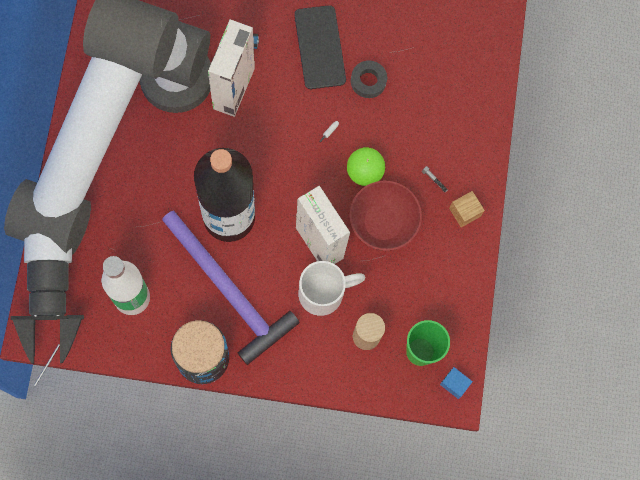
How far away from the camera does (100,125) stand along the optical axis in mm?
1688

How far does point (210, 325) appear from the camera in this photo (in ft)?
5.863

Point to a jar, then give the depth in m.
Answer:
(200,352), 1.776 m

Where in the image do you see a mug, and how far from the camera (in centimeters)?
(324, 287), 193.6 centimeters

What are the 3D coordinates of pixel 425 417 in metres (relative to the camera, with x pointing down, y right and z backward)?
(0.289, 0.172, -1.894)

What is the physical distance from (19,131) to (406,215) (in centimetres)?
73.5

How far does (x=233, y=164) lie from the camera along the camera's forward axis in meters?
1.690

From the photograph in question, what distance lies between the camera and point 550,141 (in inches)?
106.24

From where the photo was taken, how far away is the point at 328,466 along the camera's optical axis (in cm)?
249.8

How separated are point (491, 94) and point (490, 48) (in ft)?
0.284

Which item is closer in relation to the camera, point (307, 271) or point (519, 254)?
point (307, 271)

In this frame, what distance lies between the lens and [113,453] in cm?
248.8

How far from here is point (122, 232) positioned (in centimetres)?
195.0

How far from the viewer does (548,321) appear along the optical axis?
8.511 ft

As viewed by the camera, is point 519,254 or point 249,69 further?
point 519,254

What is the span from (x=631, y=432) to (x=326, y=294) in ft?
3.156

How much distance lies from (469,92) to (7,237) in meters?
0.889

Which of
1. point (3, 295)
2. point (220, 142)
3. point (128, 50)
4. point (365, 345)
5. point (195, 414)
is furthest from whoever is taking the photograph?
point (195, 414)

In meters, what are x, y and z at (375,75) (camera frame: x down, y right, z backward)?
(-0.287, 0.097, -2.033)
